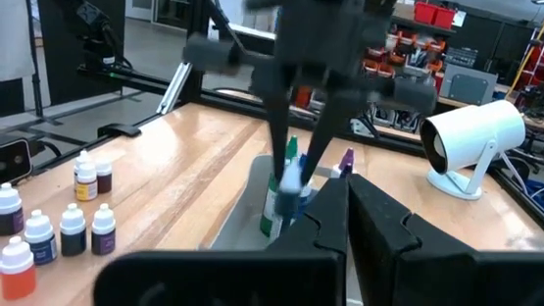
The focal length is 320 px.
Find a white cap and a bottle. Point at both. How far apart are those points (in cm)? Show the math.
White cap: at (23, 262), depth ≈ 23.4 cm
Bottle: at (37, 233), depth ≈ 26.0 cm
Gap across the image ≈ 1.8 cm
Depth gap = 26.0 − 23.4 = 2.6 cm
Total distance = √(gap across the image² + depth gap²) = √(1.8² + 2.6²) = 3.2 cm
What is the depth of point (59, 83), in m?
2.367
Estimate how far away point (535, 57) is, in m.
3.546
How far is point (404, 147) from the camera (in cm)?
73.5
